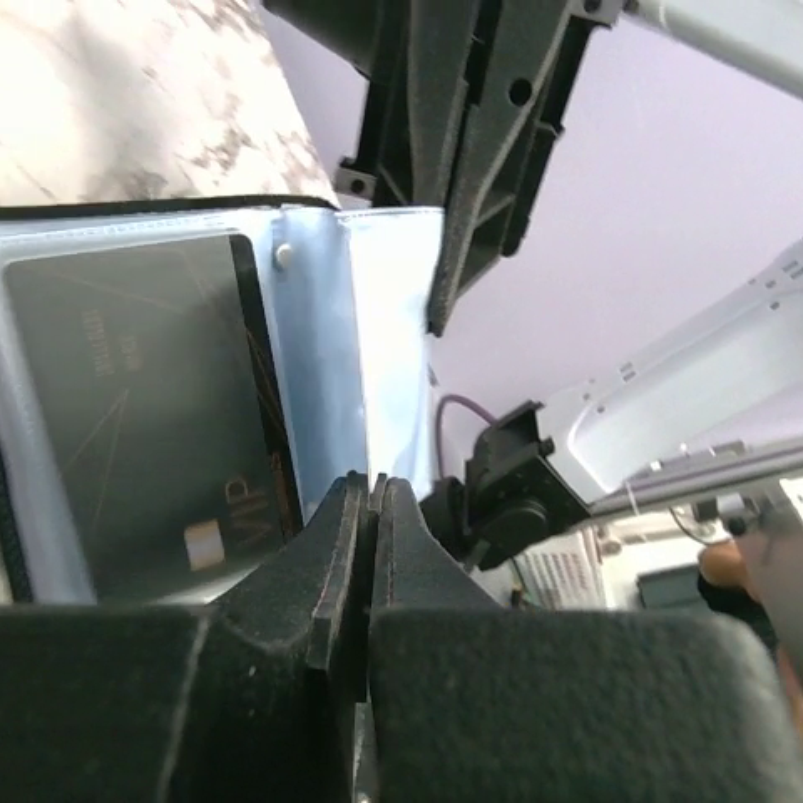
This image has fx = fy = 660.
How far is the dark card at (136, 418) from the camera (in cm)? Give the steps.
True span ≈ 5.5 cm
Opposite edges: (49, 436), (277, 391)
Span in pixels = √((277 - 49)² + (436 - 391)²) = 232 px
Depth = focal length × true span / span in pixels = 660 × 5.5 / 232 = 15.6 cm
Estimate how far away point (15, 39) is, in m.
0.263
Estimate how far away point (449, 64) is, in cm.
19.7
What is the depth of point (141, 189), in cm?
31.8
